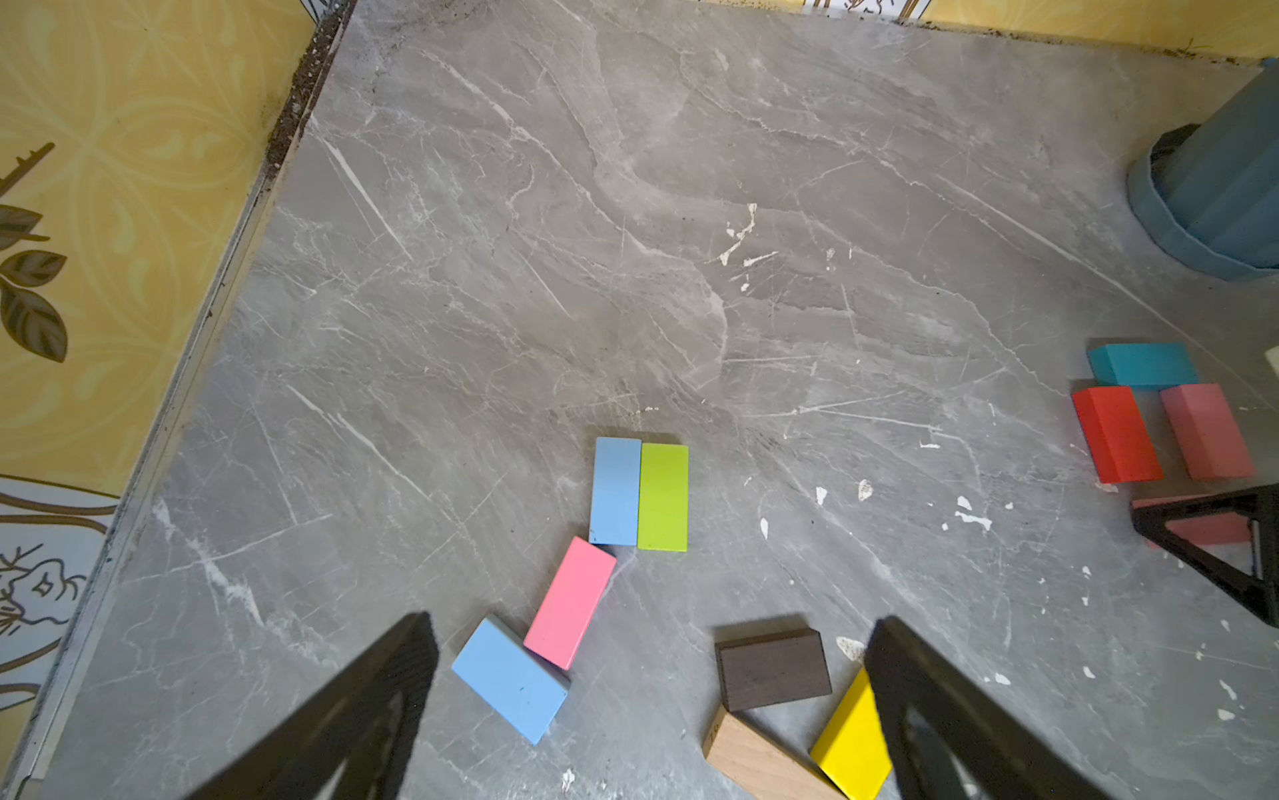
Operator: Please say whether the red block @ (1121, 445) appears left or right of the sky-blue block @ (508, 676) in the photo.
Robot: Right
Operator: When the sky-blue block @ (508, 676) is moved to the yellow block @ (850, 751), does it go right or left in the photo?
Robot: Right
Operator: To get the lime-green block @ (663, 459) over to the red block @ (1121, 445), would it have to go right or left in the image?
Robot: Right
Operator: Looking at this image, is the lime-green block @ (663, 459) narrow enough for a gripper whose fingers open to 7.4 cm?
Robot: Yes
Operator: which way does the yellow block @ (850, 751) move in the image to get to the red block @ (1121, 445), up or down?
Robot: Up
